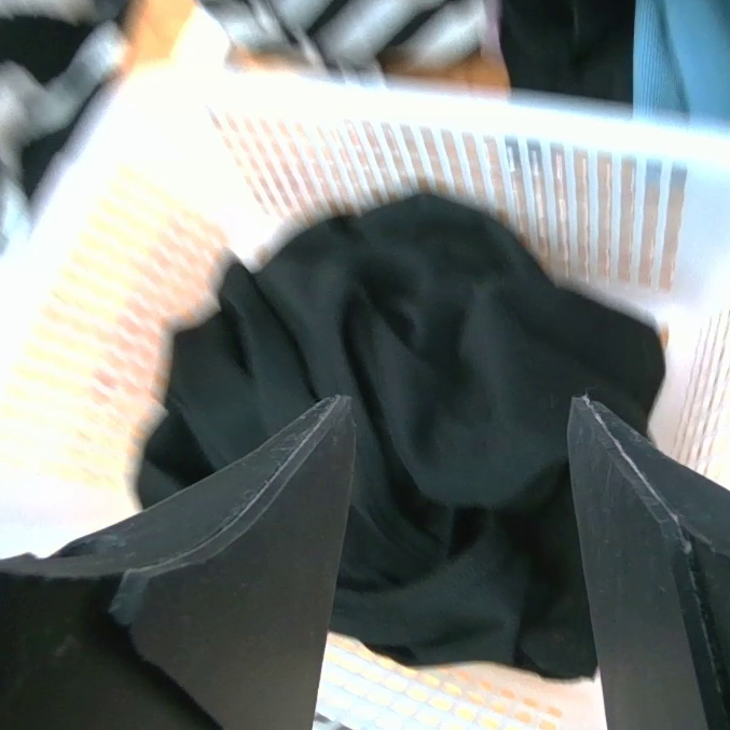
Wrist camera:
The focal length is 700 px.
Q1. Is the basket at (659, 210) to the right of the black garment at (400, 313) or to the left of it, in the image?
A1. Right

Q2. Does 20 cm of forward motion overshoot the basket at (659, 210), in terms of where the gripper's fingertips end up? Return a boolean.
A2. True

